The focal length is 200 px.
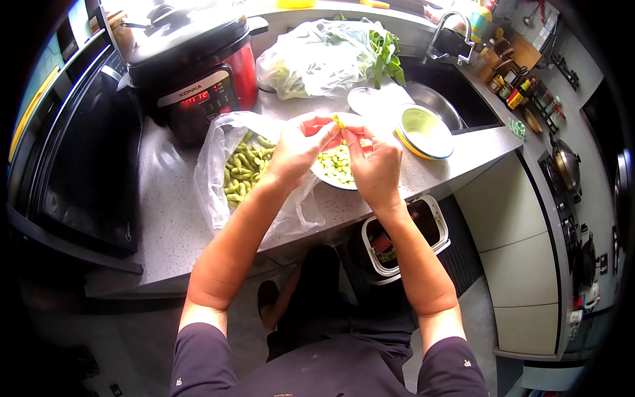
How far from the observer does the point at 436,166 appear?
17.68 inches

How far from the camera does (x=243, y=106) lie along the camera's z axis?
1.270 ft

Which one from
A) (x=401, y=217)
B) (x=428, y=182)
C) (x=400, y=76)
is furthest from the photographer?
(x=400, y=76)

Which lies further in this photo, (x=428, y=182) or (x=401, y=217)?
(x=428, y=182)

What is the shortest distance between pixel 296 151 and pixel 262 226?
0.121 meters

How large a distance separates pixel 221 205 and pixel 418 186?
0.408m

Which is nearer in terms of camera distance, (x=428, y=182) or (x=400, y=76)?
(x=428, y=182)

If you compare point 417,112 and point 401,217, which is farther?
point 417,112

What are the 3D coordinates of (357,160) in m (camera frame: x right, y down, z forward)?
(0.054, -0.058, 0.285)

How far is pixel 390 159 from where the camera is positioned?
25.5cm

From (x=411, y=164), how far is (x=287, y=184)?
0.309 metres

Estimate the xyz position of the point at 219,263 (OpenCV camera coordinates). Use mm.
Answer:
(-145, 91, 261)

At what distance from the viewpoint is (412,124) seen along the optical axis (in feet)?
1.477

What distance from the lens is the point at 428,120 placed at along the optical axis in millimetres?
435

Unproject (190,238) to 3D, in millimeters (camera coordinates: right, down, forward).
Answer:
(-248, 72, 332)

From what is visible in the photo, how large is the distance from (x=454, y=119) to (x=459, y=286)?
1.128 meters

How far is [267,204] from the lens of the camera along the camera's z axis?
27.8 centimetres

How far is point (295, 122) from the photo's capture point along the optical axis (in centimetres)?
29.6

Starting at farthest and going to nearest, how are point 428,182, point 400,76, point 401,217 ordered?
point 400,76 → point 428,182 → point 401,217

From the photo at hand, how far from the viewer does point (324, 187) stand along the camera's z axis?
398mm

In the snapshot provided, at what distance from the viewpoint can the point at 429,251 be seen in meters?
0.294

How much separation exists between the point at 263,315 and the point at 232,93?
0.931m

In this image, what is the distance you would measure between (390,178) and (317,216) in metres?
0.143
